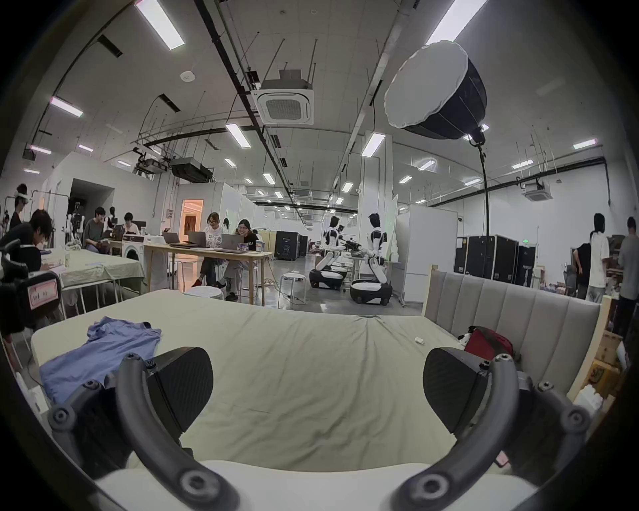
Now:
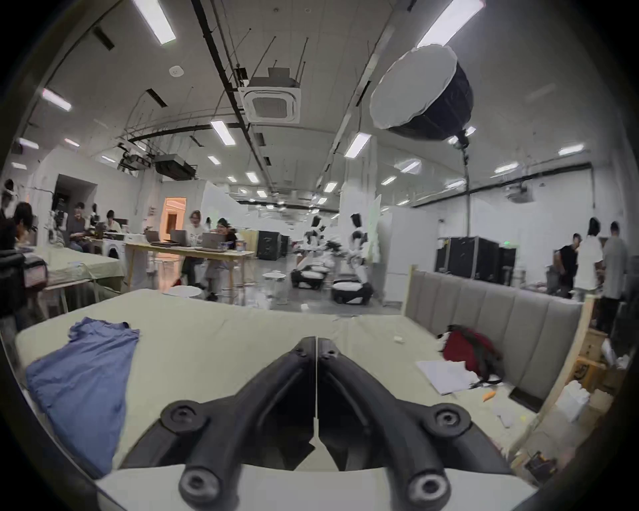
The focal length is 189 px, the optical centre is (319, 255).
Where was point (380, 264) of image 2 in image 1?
[399, 264]
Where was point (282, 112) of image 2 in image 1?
[295, 113]
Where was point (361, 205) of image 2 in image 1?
[378, 204]
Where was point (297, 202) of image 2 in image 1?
[314, 202]
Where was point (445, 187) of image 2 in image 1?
[462, 185]
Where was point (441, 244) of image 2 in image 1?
[460, 243]
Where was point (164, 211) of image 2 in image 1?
[182, 213]
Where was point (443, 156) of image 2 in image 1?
[459, 154]
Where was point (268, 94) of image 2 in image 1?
[281, 96]
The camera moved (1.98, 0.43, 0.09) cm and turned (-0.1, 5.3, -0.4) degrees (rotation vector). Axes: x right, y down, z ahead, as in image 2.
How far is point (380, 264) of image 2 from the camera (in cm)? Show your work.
In image 1: (399, 264)
Lens distortion: small
With the camera's turn undone = (399, 264) rotated by (0.1, -5.3, 0.4) degrees = (379, 264)
Parallax in x = 379 - 380 = -1 px, too small to triangulate
Depth by eye ≈ 357.3 cm
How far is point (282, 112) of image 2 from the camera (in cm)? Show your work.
In image 1: (295, 113)
Lens distortion: too large to triangulate
Depth by eye ≈ 274.1 cm
